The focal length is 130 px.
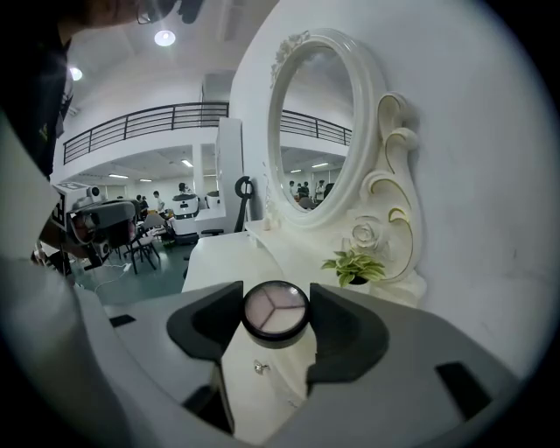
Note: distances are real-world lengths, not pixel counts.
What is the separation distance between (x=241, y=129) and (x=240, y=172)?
21.43 inches

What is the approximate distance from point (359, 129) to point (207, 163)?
4573 millimetres

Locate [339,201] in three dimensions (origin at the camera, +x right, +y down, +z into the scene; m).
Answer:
(0.124, -0.038, 0.254)

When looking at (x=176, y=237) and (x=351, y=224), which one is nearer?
(x=351, y=224)

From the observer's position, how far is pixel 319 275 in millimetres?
265

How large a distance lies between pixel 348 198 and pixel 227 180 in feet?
4.745

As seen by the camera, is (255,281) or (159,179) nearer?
(255,281)

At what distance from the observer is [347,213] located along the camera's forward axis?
0.246 metres

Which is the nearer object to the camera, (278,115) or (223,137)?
(278,115)

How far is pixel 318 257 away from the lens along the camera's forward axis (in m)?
0.333

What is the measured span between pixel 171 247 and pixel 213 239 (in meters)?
2.729

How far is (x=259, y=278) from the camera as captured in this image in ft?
1.307

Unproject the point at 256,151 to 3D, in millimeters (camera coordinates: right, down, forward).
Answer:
(-164, -504, 901)

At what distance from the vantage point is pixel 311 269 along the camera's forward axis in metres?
0.288

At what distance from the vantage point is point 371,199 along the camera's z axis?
19.7 centimetres

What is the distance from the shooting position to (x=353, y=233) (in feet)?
0.719

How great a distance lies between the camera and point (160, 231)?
221.0 cm
